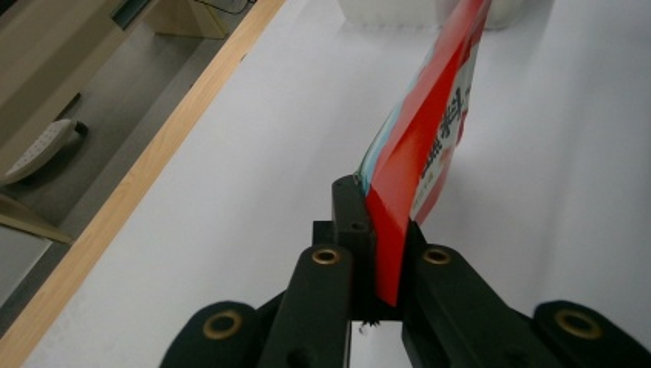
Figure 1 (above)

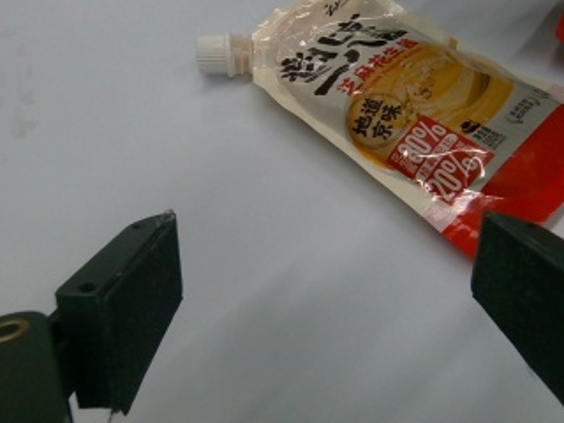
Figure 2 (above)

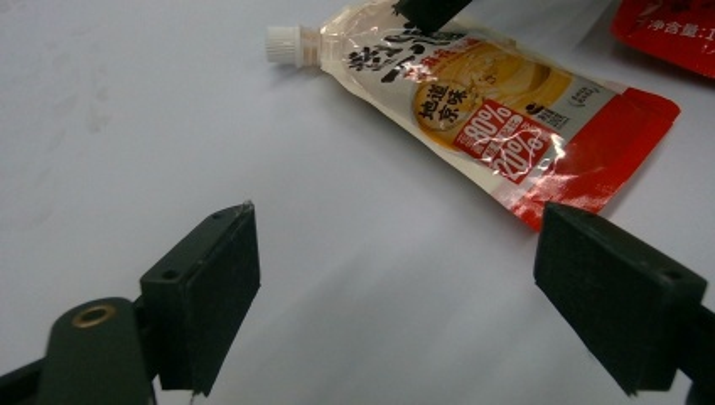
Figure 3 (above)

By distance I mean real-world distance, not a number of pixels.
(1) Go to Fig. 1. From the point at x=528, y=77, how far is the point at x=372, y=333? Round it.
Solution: About 28 cm
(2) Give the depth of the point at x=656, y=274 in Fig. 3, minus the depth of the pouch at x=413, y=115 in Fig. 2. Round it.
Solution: -8 cm
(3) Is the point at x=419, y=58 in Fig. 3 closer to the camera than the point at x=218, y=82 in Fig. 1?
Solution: Yes
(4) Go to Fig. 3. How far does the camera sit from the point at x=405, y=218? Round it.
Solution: About 14 cm
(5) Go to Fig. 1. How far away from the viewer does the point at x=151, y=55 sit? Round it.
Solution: About 178 cm
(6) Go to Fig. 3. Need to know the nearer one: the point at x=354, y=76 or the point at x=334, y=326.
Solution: The point at x=334, y=326
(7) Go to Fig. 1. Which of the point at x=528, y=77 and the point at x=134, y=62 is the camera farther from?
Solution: The point at x=134, y=62
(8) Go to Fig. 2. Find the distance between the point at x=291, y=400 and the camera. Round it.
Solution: About 12 cm
